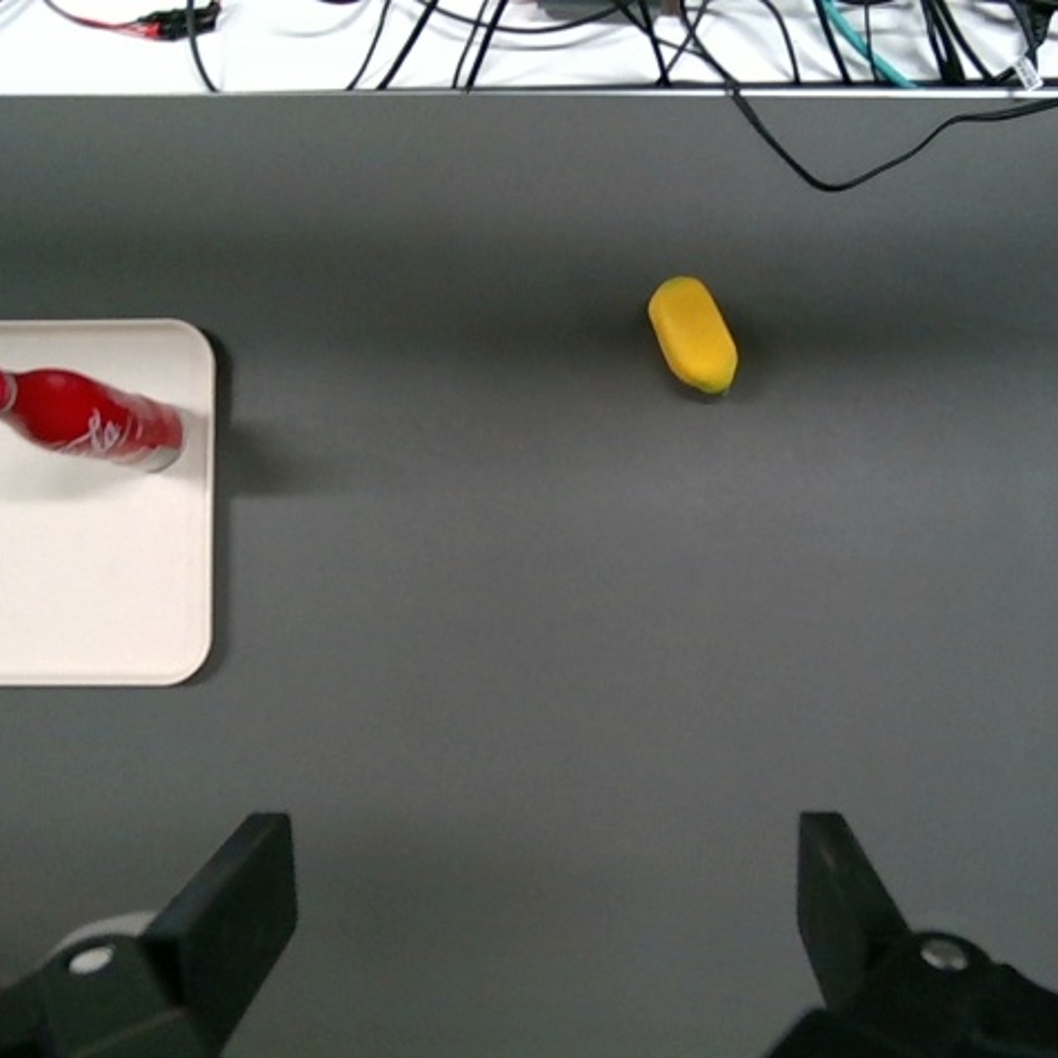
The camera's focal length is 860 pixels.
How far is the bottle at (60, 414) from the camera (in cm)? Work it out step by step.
Real size ~ 4.8 cm
Edge pixels: (51, 450), (71, 372)
Apparent size = sqrt((71 - 51)**2 + (450 - 372)**2) = 81 px
Distance = focal length * real size / apparent size = 860 * 4.8 / 81 = 51.0 cm
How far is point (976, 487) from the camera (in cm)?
62.8
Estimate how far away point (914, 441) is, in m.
0.629
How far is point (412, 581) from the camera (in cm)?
62.5
